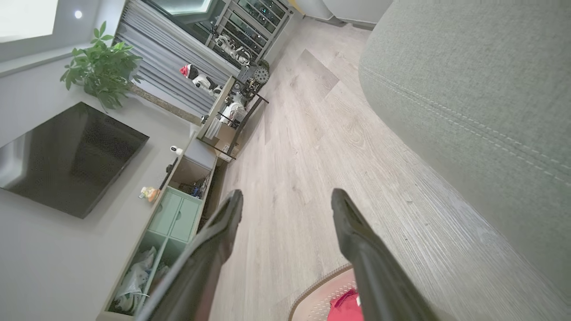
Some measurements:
Q: How far away does the spot at <432, 285> sit from the point where this was shot?
A: 0.46 meters
Q: If you stretched a string from the spot at <68, 104> straight to the spot at <240, 58>, how long would it be?
A: 2.16 meters
Q: What distance separates the spot at <253, 219> from the camera?
A: 1.37 meters
Q: Give the depth of the spot at <96, 82> relative to the camera.
A: 2.92 meters
